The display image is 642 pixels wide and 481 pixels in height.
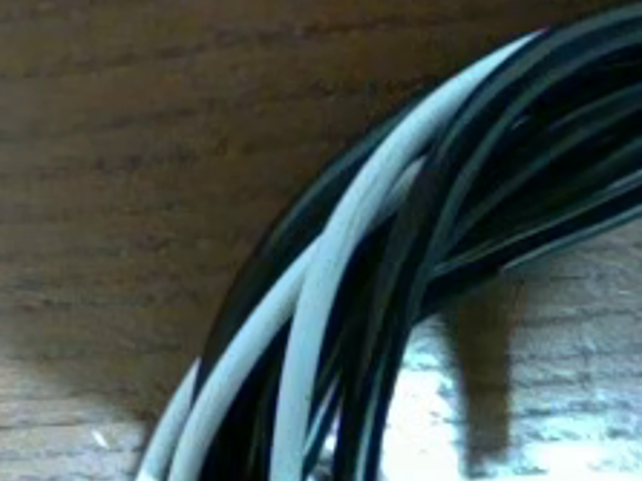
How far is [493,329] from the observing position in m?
0.099

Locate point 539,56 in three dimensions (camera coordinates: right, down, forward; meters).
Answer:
(0.019, -0.016, 0.081)

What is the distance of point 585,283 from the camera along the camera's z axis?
96 millimetres

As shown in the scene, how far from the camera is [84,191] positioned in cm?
9.5

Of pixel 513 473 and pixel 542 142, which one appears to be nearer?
pixel 542 142

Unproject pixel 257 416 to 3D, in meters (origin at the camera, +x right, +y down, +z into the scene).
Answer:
(-0.006, 0.017, 0.092)

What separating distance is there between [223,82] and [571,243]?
36 mm

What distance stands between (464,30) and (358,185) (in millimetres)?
18

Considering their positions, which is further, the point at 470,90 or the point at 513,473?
the point at 513,473

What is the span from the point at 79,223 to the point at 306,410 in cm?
3.0

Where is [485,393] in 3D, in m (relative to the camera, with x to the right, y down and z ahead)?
(0.018, 0.017, 0.102)

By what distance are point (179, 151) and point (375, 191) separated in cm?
2.1

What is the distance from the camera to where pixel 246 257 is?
0.097 meters

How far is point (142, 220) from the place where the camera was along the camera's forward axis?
3.78 inches

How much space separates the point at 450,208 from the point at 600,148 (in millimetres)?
15

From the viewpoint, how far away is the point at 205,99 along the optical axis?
0.091m

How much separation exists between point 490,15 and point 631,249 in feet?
0.092

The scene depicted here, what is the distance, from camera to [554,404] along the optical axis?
4.00 inches

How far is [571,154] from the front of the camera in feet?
0.274

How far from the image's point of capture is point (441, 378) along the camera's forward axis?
0.331 feet
